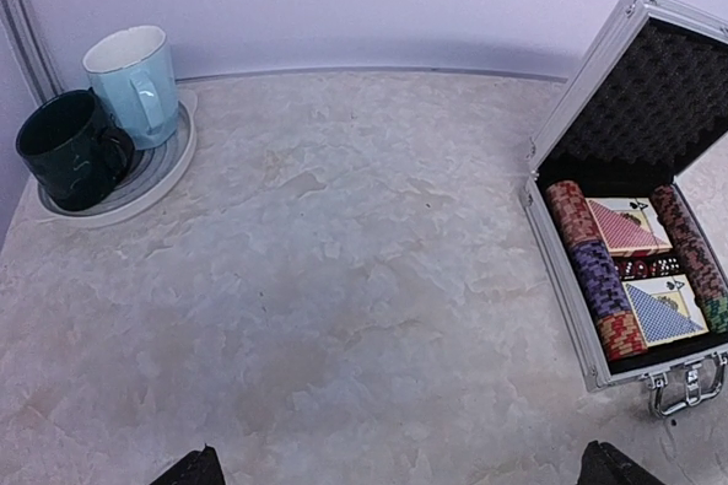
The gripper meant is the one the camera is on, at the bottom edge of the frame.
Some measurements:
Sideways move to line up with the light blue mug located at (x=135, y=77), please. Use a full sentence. Centering the tool tip on the light blue mug located at (x=135, y=77) calls for a sideways translation of 21.9 cm left.
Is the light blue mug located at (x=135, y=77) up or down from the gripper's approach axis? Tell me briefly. It's up.
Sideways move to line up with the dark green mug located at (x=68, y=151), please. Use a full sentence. Centering the tool tip on the dark green mug located at (x=68, y=151) calls for a sideways translation of 27.2 cm left.
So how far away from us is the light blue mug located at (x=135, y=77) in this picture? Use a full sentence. The distance between the lens and the light blue mug located at (x=135, y=77) is 30.0 cm.
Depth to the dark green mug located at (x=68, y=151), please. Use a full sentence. The z-distance from the camera to the dark green mug located at (x=68, y=151) is 28.2 cm.
